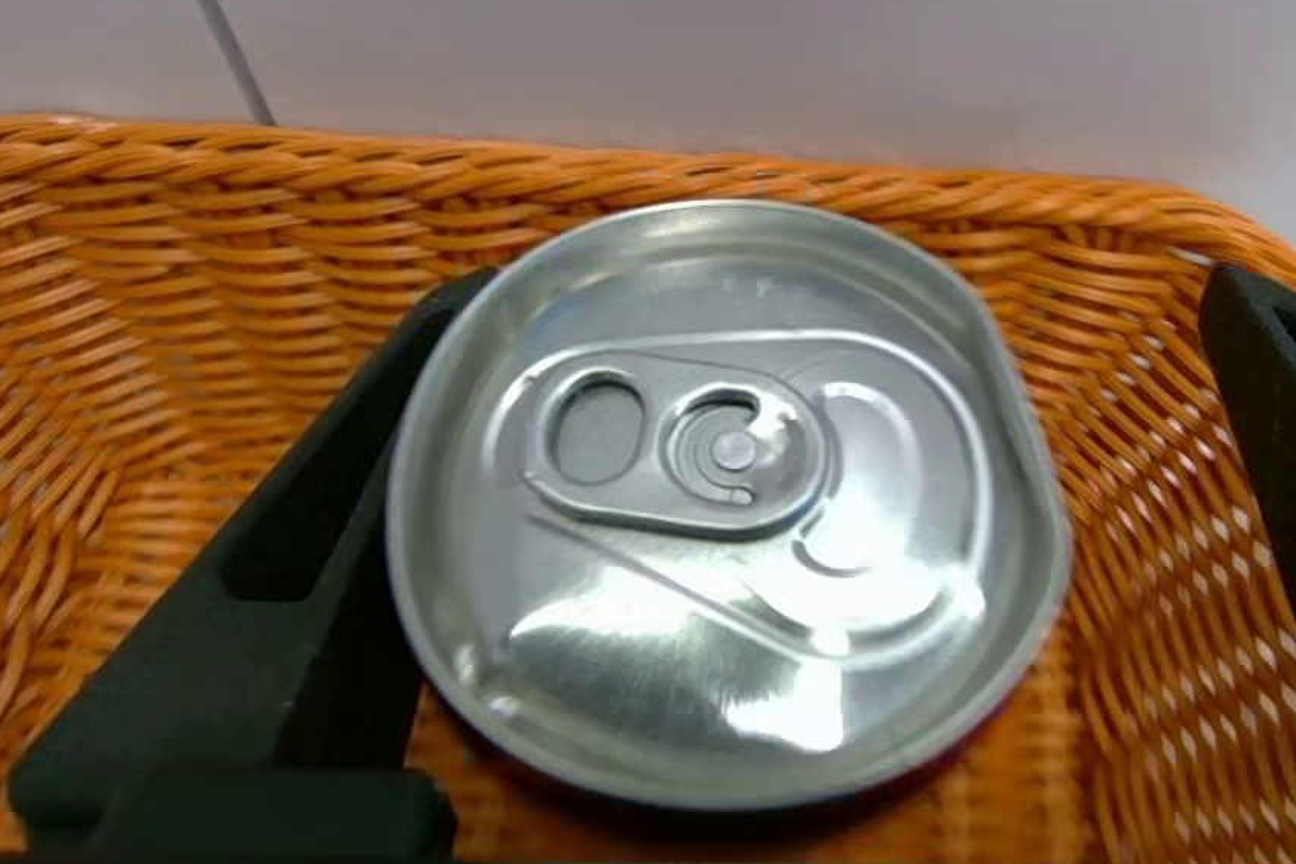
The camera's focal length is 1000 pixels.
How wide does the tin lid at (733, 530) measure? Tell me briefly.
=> Looks like 0.053 metres.
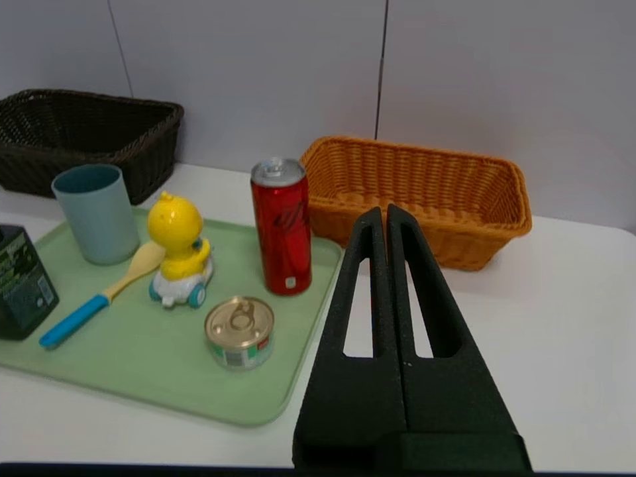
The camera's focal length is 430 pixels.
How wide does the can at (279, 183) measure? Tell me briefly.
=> Looks like 0.051 metres.
